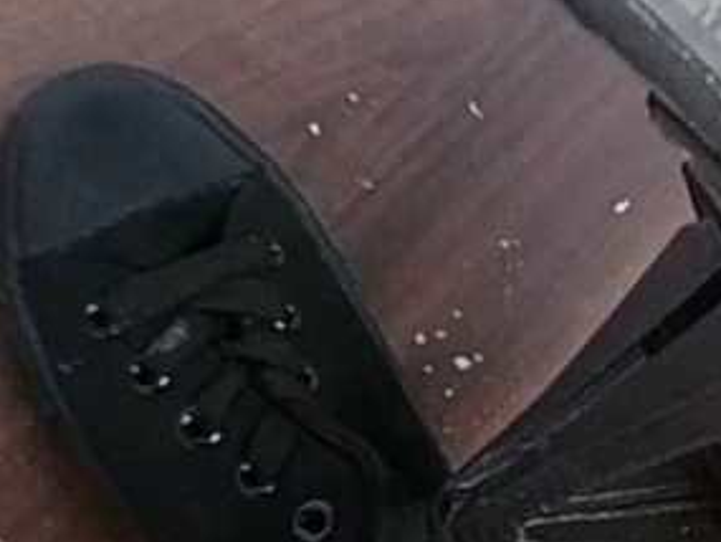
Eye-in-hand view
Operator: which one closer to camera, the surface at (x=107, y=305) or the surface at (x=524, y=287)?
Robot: surface at (x=107, y=305)
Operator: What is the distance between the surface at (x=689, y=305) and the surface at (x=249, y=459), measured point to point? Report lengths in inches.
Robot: 3.7
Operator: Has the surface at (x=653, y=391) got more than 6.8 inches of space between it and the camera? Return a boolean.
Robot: false
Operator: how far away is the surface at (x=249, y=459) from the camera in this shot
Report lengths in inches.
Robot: 7.0
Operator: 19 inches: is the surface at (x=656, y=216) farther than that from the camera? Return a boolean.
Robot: false
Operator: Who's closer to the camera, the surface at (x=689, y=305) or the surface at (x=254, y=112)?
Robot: surface at (x=689, y=305)
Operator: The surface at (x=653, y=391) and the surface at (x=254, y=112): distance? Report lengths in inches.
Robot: 7.0
